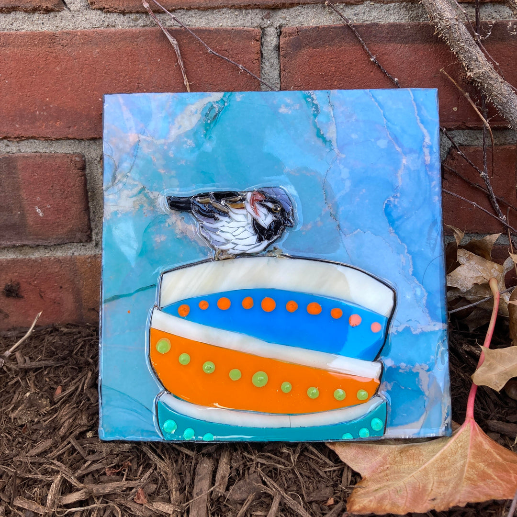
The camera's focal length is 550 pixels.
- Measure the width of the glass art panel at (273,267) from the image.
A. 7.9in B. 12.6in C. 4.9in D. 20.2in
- A
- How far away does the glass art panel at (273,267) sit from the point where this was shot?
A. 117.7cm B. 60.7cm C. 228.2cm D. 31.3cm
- D
